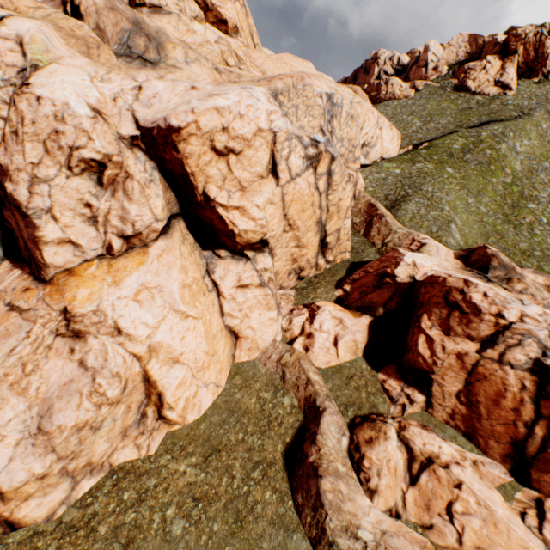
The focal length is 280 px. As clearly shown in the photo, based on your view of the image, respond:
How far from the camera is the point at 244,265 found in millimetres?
19328

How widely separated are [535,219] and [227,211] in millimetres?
41335

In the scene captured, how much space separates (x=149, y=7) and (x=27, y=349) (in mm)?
34631

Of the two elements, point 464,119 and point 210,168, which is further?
point 464,119

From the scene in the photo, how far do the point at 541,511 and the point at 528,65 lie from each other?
3570 inches

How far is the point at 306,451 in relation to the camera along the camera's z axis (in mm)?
13969

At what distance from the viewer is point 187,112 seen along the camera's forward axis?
47.8 feet

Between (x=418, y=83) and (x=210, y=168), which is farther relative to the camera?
(x=418, y=83)

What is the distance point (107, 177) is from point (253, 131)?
8821mm

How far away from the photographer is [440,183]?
35938 mm

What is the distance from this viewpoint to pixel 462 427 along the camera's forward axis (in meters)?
15.7

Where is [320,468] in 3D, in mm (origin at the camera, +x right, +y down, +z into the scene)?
(2139, 9188, 13039)

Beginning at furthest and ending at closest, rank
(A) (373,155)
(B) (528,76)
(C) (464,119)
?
(B) (528,76) → (C) (464,119) → (A) (373,155)

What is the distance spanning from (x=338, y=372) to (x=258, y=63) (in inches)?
1366

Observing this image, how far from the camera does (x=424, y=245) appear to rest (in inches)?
1060

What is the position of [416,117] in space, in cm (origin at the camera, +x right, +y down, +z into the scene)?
(3184, -3552, 6194)

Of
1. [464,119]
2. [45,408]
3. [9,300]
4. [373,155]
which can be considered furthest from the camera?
[464,119]

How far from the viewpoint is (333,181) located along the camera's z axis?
70.4ft

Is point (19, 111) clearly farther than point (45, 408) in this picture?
Yes

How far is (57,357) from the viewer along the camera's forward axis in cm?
1328

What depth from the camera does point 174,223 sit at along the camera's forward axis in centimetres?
1797

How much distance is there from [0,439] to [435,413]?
70.3 ft

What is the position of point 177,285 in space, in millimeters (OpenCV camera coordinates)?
(-5858, 645, 16516)
